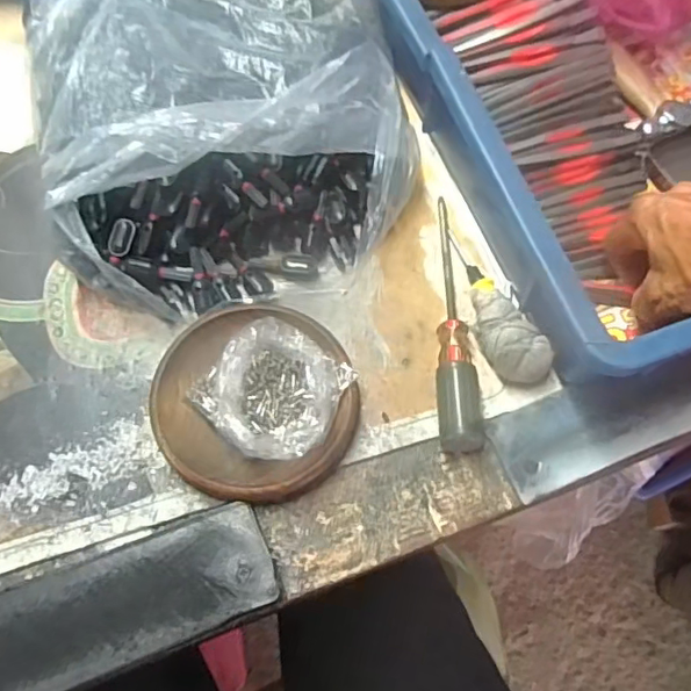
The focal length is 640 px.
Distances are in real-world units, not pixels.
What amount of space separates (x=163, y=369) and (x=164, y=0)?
253 mm

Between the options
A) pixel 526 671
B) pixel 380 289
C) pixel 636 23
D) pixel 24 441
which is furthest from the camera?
pixel 526 671

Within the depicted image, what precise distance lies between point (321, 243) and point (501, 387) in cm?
14.5

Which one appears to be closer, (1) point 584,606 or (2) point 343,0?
(2) point 343,0

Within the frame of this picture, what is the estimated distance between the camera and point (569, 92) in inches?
17.09

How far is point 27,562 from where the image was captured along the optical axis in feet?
1.11

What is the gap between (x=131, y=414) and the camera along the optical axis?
1.234 ft

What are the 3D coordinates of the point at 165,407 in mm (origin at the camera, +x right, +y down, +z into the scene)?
(-103, 36, 364)

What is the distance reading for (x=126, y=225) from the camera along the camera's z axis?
0.40 metres

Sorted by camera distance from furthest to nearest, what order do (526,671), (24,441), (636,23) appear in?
(526,671) → (636,23) → (24,441)

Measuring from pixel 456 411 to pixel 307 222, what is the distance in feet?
0.52

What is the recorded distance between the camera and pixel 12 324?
40.1 centimetres

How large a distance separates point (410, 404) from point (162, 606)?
177 mm

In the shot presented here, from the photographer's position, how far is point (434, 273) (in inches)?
16.53

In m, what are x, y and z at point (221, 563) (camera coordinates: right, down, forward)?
(-0.066, 0.116, 0.331)

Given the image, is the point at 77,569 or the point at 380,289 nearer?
the point at 77,569

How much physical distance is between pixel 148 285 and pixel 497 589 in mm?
758

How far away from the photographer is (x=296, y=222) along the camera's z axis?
41.9 cm

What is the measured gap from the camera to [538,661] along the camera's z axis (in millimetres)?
893

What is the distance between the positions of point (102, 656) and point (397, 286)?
0.27 metres

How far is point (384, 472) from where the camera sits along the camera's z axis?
0.37 meters

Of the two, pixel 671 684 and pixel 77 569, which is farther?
pixel 671 684

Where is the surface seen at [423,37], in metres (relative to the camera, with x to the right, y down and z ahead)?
(0.045, -0.179, 0.398)
